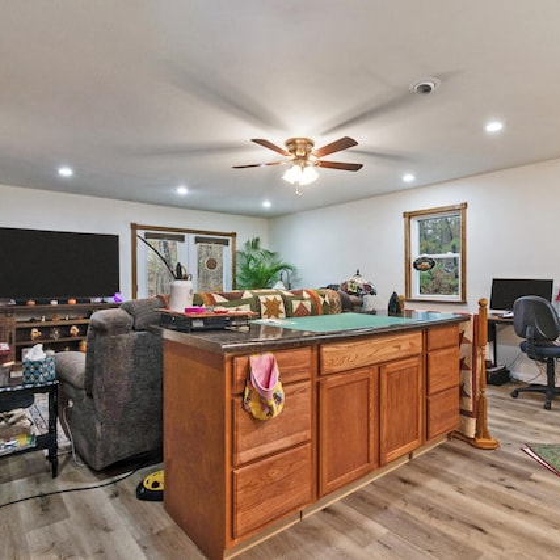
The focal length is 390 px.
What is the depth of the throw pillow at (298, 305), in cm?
315.2
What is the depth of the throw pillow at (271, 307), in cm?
298.0
